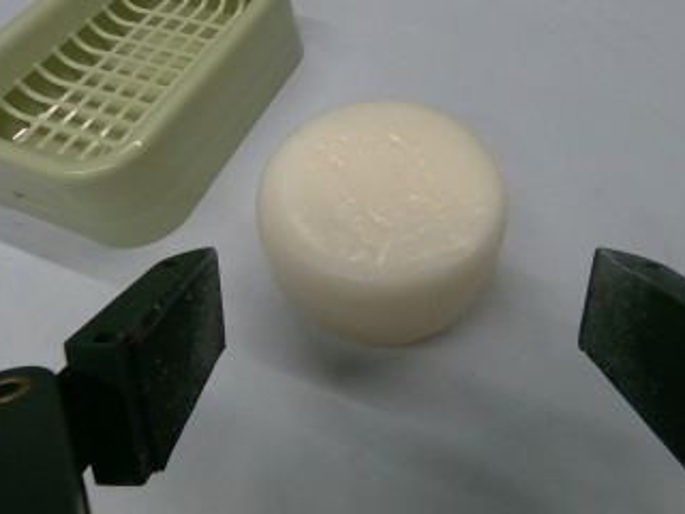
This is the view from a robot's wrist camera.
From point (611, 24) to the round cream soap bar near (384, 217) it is 7 inches.
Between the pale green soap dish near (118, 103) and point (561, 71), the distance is 7 inches.
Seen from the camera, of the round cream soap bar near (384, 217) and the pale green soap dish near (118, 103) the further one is the pale green soap dish.
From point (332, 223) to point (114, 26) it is 6 inches.
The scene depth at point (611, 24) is 8 inches.
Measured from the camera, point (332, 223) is 4 inches away.
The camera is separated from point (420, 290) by 4 inches.
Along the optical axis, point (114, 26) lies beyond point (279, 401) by 3 inches.
